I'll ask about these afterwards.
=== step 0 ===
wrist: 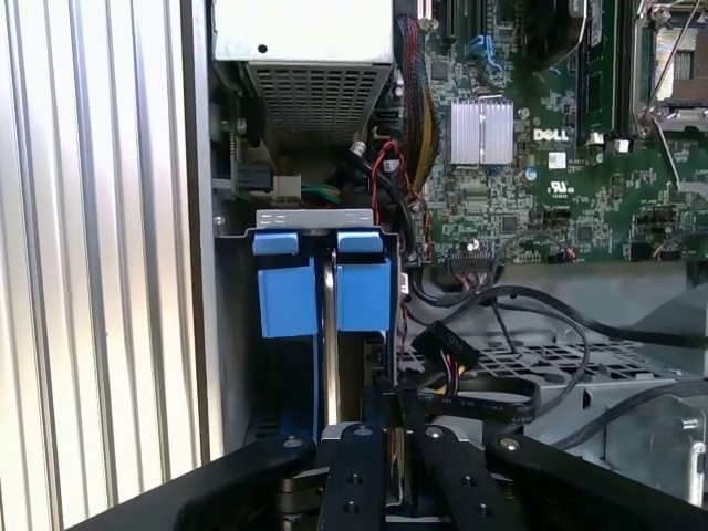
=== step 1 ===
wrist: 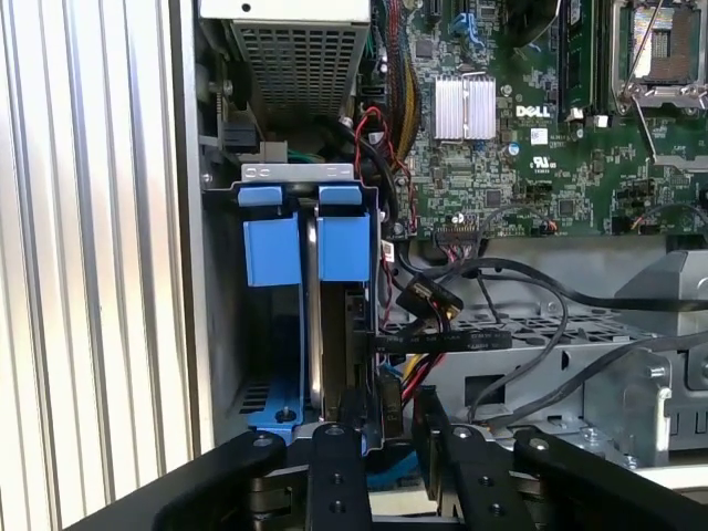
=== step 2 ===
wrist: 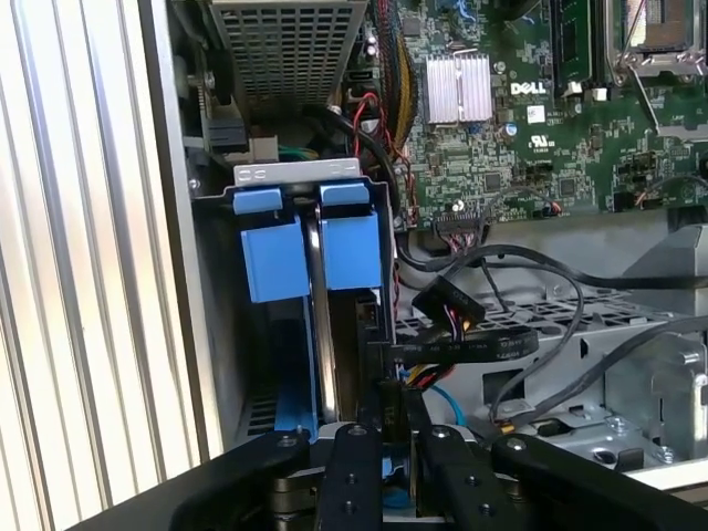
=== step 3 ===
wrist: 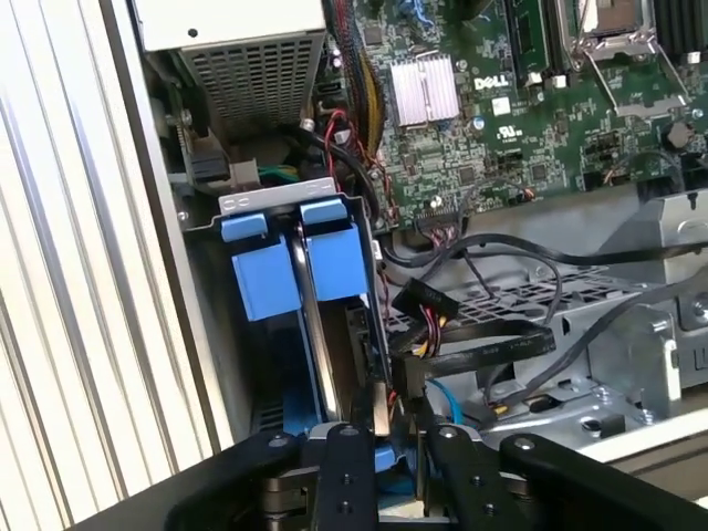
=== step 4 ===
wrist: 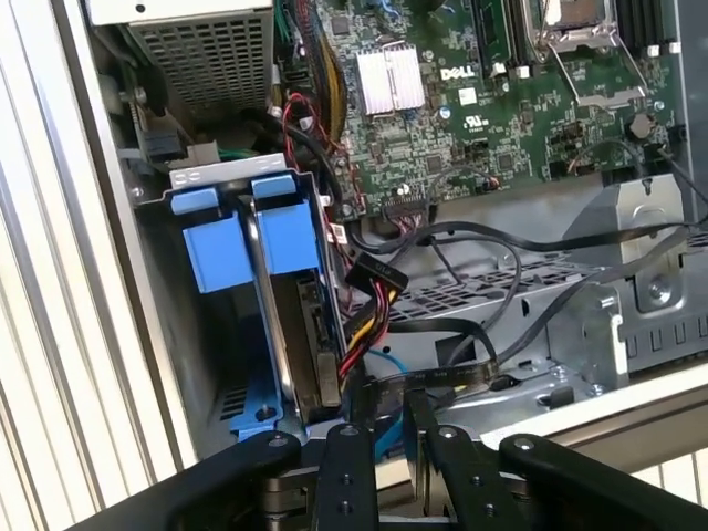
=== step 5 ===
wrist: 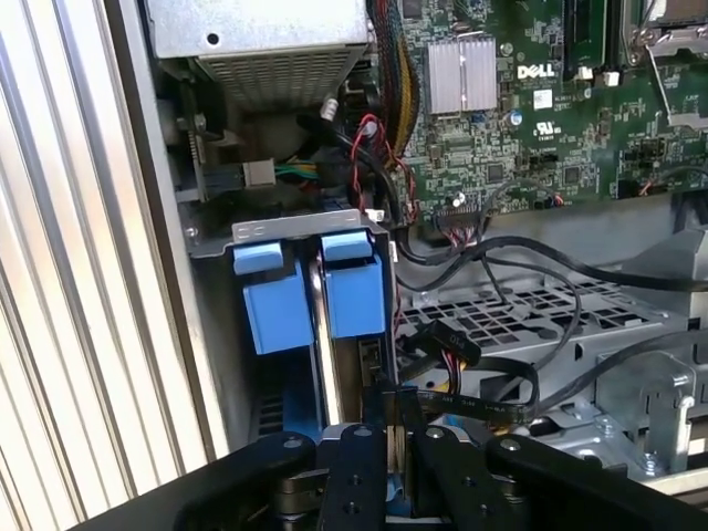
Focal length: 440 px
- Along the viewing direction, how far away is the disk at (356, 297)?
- 15.9 cm
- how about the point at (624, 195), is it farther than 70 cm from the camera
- no
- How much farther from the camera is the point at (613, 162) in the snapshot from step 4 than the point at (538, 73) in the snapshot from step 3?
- 5.7 cm
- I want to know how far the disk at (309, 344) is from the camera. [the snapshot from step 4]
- 18.5 cm
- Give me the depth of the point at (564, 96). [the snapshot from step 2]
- 30.6 cm
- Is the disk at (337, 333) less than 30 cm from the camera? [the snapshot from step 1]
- yes
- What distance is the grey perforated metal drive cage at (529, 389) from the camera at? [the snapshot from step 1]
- 25.2 cm
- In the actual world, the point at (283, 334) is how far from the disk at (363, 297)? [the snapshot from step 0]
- 3.3 cm
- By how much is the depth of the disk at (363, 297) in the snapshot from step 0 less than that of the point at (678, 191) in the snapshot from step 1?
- 17.3 cm
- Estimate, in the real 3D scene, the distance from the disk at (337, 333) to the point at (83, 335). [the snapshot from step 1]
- 22.0 cm
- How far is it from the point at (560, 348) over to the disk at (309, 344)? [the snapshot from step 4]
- 16.0 cm
